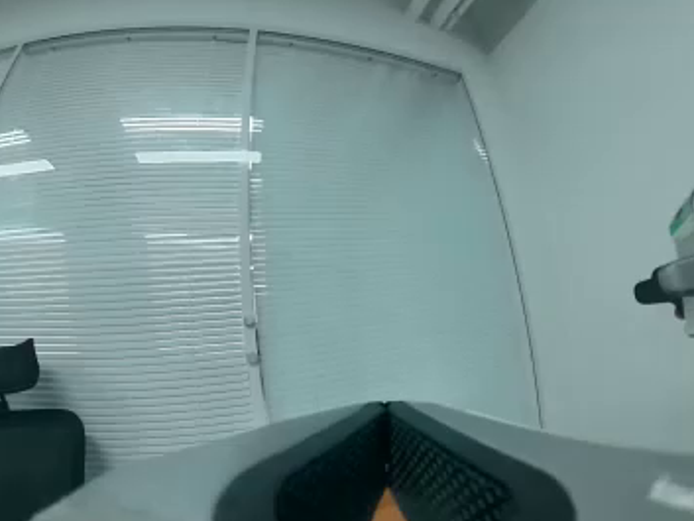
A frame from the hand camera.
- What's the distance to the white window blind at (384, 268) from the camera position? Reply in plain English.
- Around 96.3 cm.
